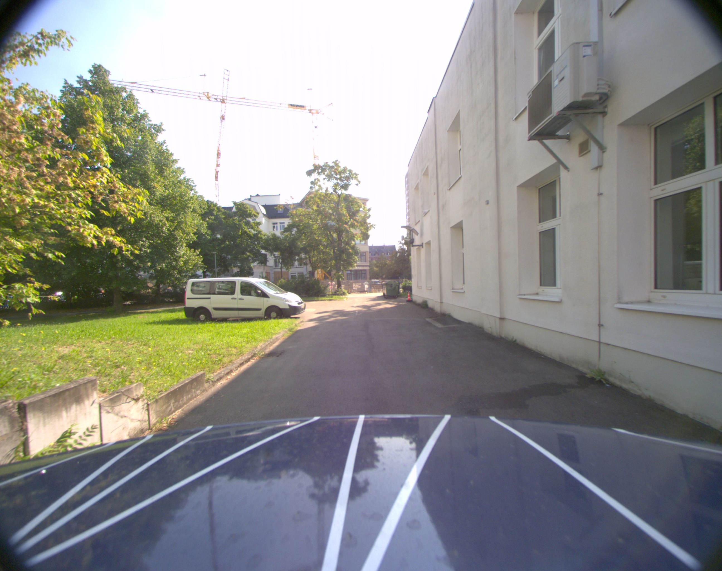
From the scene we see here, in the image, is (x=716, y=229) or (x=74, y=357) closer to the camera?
(x=716, y=229)

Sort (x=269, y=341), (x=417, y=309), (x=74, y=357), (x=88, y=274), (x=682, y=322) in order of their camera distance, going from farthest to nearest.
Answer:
(x=88, y=274) → (x=417, y=309) → (x=269, y=341) → (x=74, y=357) → (x=682, y=322)

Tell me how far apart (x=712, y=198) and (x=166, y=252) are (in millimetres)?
21612

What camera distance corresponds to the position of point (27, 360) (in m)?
3.74

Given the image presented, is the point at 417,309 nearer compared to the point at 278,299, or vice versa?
the point at 278,299

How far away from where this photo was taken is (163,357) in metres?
4.98

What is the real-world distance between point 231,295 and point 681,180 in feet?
41.9

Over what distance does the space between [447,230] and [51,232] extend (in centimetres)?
979

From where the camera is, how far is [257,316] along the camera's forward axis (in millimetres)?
10257

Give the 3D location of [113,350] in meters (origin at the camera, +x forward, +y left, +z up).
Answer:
(5.31, 5.22, -1.29)

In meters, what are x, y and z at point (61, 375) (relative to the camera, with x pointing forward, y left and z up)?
(3.36, 3.98, -1.15)

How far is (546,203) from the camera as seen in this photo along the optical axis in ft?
17.1

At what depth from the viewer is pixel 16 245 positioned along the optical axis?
3.60m

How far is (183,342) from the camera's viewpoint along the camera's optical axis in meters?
6.44

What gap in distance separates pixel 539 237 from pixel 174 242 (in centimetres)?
1805

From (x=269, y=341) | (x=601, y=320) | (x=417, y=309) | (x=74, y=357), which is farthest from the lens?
(x=417, y=309)

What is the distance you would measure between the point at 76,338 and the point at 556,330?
10.2 meters

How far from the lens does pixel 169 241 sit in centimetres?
1495

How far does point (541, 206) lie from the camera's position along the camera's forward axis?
5.08m

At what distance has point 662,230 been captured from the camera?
3215 millimetres

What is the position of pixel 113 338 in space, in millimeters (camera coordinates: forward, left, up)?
(6387, 6269, -1255)

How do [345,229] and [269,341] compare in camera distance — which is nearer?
[269,341]

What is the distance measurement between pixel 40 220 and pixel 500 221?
811 cm
